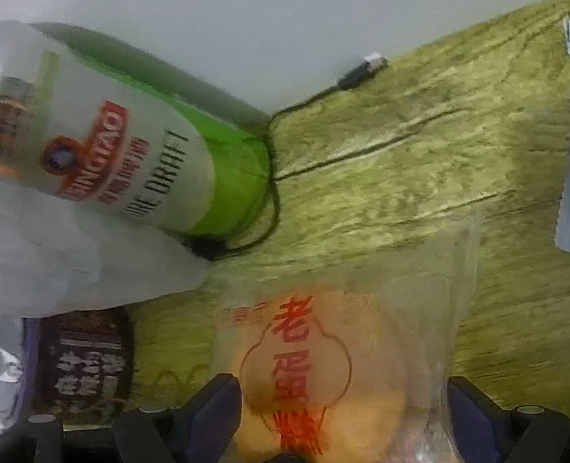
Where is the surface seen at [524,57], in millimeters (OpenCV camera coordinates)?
(98, -75, 190)

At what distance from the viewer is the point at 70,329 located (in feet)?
0.946

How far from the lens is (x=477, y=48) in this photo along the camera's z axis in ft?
0.680

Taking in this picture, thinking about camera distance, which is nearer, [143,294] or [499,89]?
[499,89]

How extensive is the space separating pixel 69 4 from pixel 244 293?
164 millimetres

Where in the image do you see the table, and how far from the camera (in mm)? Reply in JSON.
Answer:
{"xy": [516, 165], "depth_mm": 181}

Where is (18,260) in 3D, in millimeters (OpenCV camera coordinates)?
(-126, 12, 218)

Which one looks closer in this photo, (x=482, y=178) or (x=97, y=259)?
(x=482, y=178)

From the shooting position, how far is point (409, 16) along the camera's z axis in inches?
8.39

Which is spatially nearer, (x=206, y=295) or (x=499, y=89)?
(x=499, y=89)

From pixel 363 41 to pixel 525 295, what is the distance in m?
0.139

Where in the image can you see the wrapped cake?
(330, 384)

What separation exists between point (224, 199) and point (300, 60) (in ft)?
0.257

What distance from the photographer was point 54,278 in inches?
8.93

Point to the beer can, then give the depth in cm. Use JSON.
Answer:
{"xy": [111, 138], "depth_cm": 20.2}

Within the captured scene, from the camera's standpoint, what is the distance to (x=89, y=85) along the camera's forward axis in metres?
0.193

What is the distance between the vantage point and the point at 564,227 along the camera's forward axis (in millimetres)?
146

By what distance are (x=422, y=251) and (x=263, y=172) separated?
10.3 centimetres

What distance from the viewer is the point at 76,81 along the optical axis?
189 mm

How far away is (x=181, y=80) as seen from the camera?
251mm
